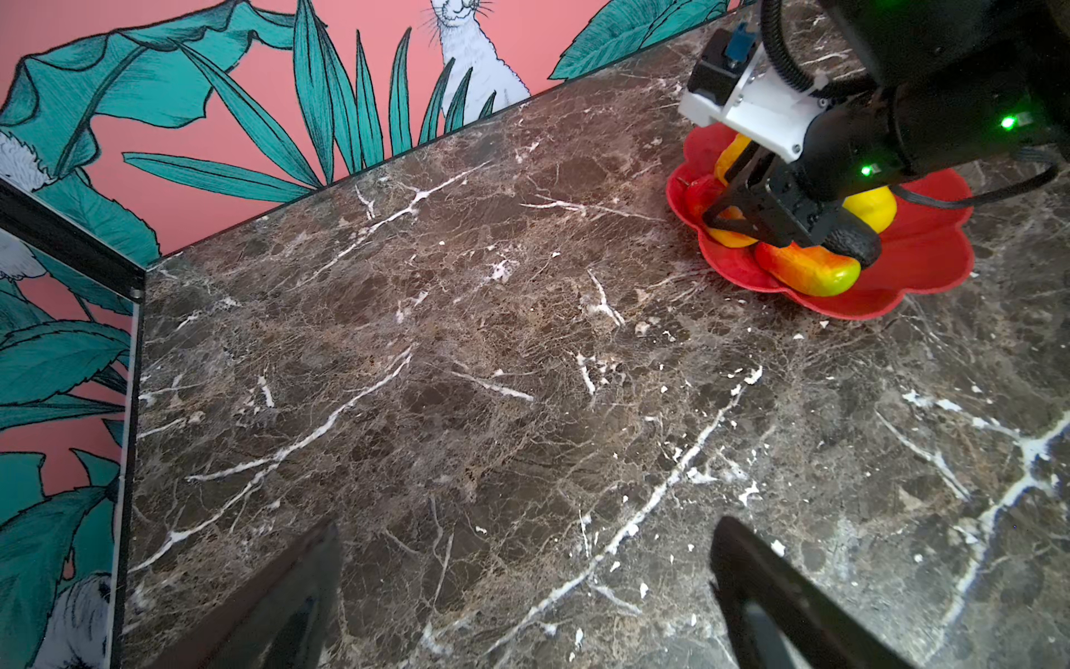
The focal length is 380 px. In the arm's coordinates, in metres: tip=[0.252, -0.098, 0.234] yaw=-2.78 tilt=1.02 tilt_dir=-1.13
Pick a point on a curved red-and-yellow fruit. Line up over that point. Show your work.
Curved red-and-yellow fruit: at (819, 272)
Where the gripper would land: (559, 558)
Error right in the picture ≈ 0.231 m
Error up in the picture ≈ 0.190 m
Picture right, in the arm's axes = (cos(yaw), sin(yaw)) = (cos(-2.78), sin(-2.78)) = (-0.935, -0.354)
Picture up, in the arm's axes = (-sin(yaw), cos(yaw)) = (0.354, -0.935)
Move = error right · picture right + error up · picture up = 0.231 · (-0.935, -0.354) + 0.190 · (0.354, -0.935) = (-0.149, -0.259) m
Target = tip + move = (0.252, -0.098) + (-0.149, -0.259) = (0.103, -0.357) m
Length of the move = √((-0.149)² + (-0.259)²) = 0.299 m
Lined up to begin with (within 0.02 m)? 0.299 ≥ 0.02, so no
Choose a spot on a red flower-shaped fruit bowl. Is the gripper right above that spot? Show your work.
Red flower-shaped fruit bowl: at (923, 263)
Where the gripper would land: (559, 558)
Error right in the picture ≈ 0.340 m
Error up in the picture ≈ 0.210 m
Picture right, in the arm's axes = (cos(yaw), sin(yaw)) = (cos(-2.78), sin(-2.78)) = (-0.935, -0.354)
Picture up, in the arm's axes = (-sin(yaw), cos(yaw)) = (0.354, -0.935)
Move = error right · picture right + error up · picture up = 0.340 · (-0.935, -0.354) + 0.210 · (0.354, -0.935) = (-0.244, -0.317) m
Target = tip + move = (0.252, -0.098) + (-0.244, -0.317) = (0.008, -0.415) m
Length of the move = √((-0.244)² + (-0.317)²) = 0.400 m
Lined up (within 0.02 m)? 0.400 ≥ 0.02, so no
